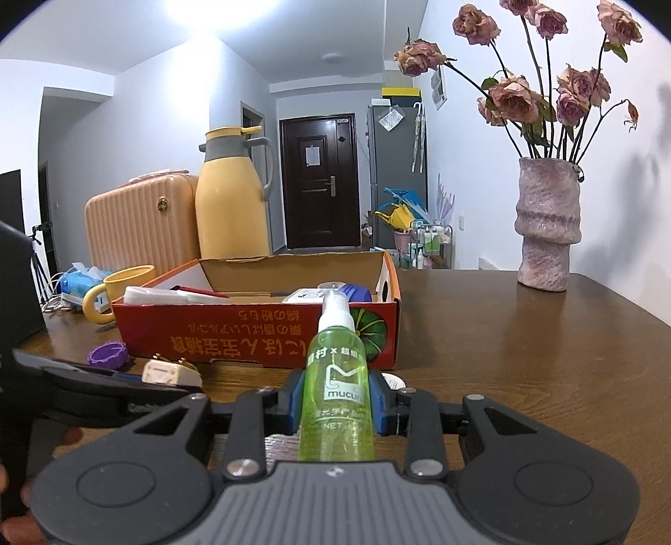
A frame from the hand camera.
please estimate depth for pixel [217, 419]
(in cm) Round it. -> Roughly 9 centimeters.
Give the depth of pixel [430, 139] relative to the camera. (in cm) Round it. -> Roughly 245 centimeters.
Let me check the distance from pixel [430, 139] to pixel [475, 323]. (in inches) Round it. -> Roughly 104 inches.
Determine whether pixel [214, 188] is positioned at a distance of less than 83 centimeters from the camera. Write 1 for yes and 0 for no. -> 1
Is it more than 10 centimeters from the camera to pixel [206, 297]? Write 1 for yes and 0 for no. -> 1
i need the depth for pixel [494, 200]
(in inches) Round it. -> Roughly 48 inches.
